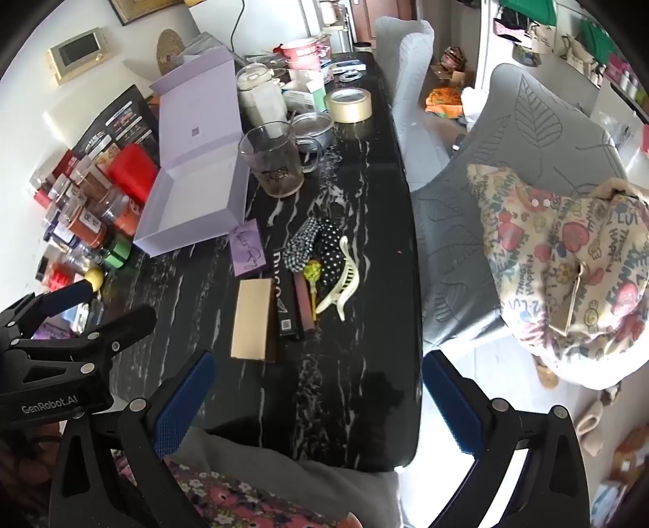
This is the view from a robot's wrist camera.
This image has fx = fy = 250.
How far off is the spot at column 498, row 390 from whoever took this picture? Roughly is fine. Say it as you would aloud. seventy-eight centimetres
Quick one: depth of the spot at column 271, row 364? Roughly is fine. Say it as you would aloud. thirty centimetres
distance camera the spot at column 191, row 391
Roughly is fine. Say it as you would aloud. eight centimetres
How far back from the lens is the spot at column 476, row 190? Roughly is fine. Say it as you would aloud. twenty-nine centimetres
